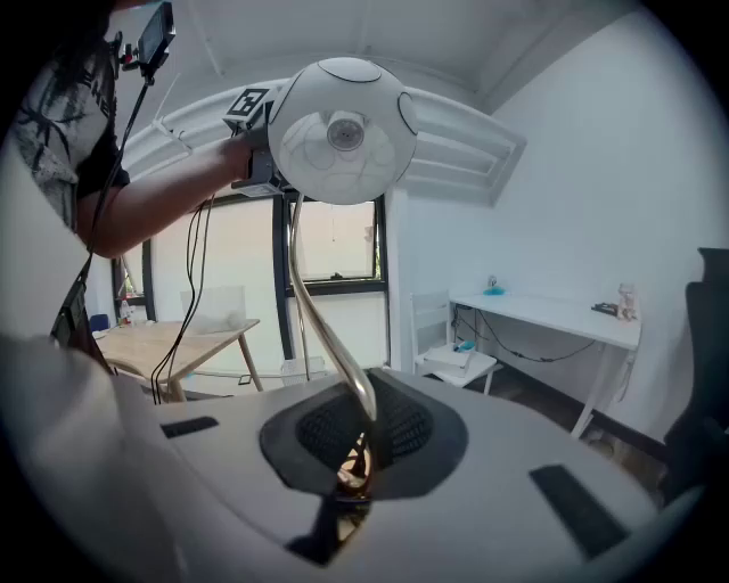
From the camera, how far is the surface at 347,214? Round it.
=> 1.46 m
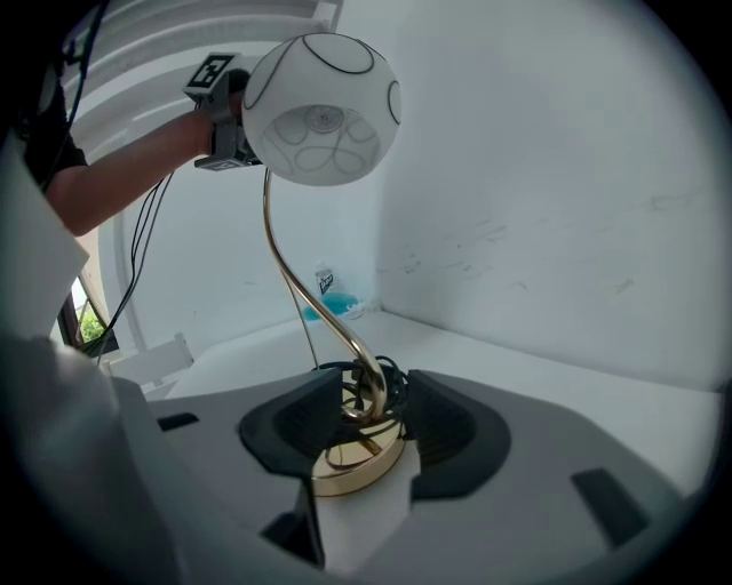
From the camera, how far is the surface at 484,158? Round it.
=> 0.17 m
